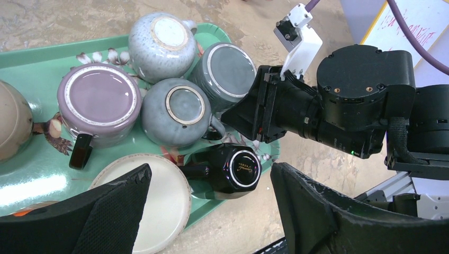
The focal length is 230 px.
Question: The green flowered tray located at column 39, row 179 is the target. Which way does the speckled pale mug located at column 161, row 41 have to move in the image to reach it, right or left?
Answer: Left.

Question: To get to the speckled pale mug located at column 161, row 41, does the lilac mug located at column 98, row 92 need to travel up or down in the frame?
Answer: Up.

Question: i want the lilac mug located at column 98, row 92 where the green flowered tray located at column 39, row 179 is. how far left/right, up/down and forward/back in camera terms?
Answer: Left by 86mm, down by 100mm and forward by 25mm.

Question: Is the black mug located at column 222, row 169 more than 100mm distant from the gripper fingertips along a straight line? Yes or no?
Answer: Yes.

